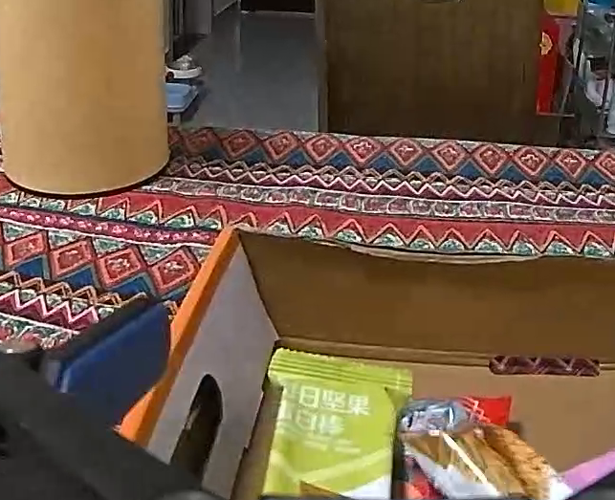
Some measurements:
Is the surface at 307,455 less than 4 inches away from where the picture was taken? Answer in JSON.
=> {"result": false}
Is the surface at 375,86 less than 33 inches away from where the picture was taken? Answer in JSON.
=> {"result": false}
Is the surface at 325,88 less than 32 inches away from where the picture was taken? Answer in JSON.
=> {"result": false}
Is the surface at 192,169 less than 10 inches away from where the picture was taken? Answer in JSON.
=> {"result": false}
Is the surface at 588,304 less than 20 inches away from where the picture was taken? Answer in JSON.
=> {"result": true}
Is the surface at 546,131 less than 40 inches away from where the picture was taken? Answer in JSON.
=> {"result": false}
